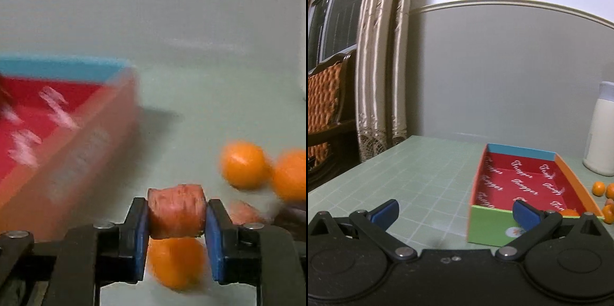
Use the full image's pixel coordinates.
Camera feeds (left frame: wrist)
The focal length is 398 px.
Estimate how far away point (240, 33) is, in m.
0.517
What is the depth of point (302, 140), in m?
0.329
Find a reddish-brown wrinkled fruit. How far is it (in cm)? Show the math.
Position in the image: (178, 210)
Edge pixels: (176, 186), (178, 237)
Span in the image = sqrt((178 - 176)^2 + (237 - 186)^2) = 51 px
True span ≈ 1.7 cm
Distance from the camera = focal length * true span / span in the image = 398 * 1.7 / 51 = 13.3 cm
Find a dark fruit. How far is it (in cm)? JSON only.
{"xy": [302, 219], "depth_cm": 19.3}
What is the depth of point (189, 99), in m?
0.416
